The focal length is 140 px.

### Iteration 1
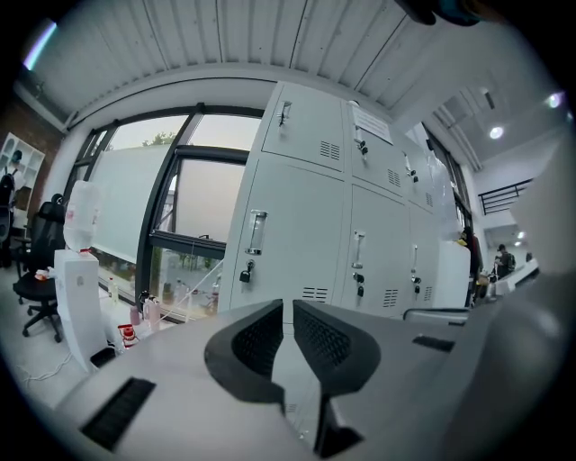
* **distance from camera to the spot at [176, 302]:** 107 cm
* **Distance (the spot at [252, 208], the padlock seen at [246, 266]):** 14 cm
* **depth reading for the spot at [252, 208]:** 33 cm

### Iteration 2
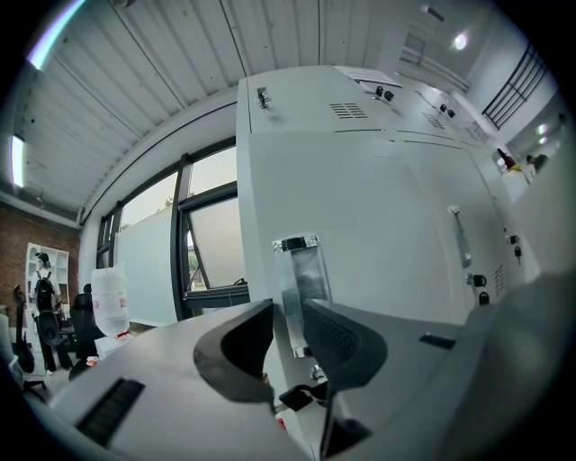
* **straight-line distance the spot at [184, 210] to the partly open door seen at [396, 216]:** 147 cm
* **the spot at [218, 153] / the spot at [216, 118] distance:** 39 cm

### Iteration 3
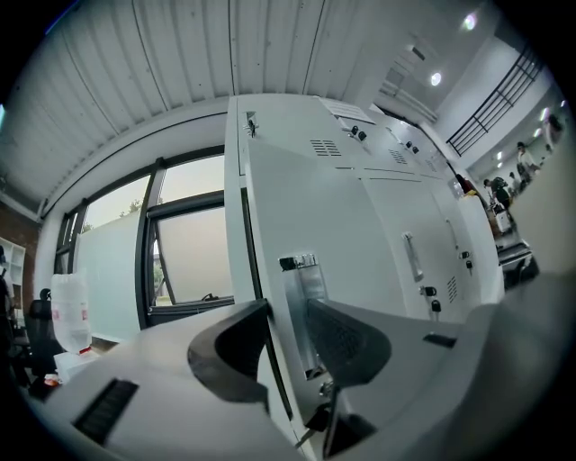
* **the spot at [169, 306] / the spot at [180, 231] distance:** 61 cm
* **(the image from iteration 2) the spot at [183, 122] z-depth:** 97 cm
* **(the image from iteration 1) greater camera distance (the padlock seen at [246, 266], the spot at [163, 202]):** the spot at [163, 202]
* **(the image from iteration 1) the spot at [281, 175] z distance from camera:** 36 cm
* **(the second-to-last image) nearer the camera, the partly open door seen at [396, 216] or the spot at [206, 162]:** the partly open door seen at [396, 216]
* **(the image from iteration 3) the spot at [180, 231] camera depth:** 100 cm
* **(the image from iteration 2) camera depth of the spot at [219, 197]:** 109 cm
